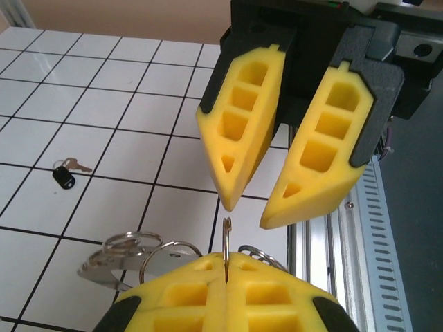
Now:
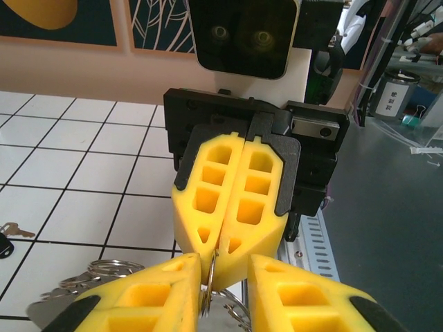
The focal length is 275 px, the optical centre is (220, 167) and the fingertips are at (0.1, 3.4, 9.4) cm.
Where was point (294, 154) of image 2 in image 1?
[392, 89]
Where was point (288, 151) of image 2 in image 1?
[384, 84]
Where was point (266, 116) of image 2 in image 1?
[362, 32]
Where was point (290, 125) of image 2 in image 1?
[394, 46]
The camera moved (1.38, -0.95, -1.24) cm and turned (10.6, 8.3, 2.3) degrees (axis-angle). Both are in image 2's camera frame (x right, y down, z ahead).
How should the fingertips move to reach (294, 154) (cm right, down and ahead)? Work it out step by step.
Match in image 1: (392, 89)
Lens distortion: small
Without the rotation = (392, 89) rotated by (-10.6, -8.3, -2.3) degrees = (334, 140)
Parallax in x = 334 - 294 = 40 px
Pixels from centre = 334 - 220 = 114 px
Depth = (focal length × move right - pixels from centre × move ahead) / parallax = (275 × 1.38 - 114 × (-1.24)) / 40 = (379.5 - (-141.36)) / 40 = 520.86 / 40 = 13.0 cm
Right of the camera = (x - centre x) × depth / focal length = (294 - 220) × 13.0 / 275 = 3.5 cm
Down from the camera = (y - centre y) × depth / focal length = (154 - 167) × 13.0 / 275 = -0.6 cm
Offset = (right, down, depth) - fingertips = (3.5, -0.6, 13.0) - (0.1, 3.4, 9.4) = (3.4, -4.0, 3.6) cm
Between the fingers? no
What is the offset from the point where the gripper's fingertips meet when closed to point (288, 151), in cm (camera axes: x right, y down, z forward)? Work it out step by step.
Match in image 1: (384, 84)
Lens distortion: small
Without the rotation = (384, 84) rotated by (-10.6, -8.3, -2.3) degrees = (327, 136)
Parallax in x = 327 - 288 = 39 px
Pixels from centre = 327 - 220 = 107 px
Depth = (focal length × move right - pixels from centre × move ahead) / parallax = (275 × 1.38 - 107 × (-1.24)) / 39 = (379.5 - (-132.68)) / 39 = 512.18 / 39 = 13.1 cm
Right of the camera = (x - centre x) × depth / focal length = (288 - 220) × 13.1 / 275 = 3.2 cm
Down from the camera = (y - centre y) × depth / focal length = (151 - 167) × 13.1 / 275 = -0.8 cm
Offset = (right, down, depth) - fingertips = (3.2, -0.8, 13.1) - (0.1, 3.4, 9.4) = (3.1, -4.2, 3.7) cm
Between the fingers? no
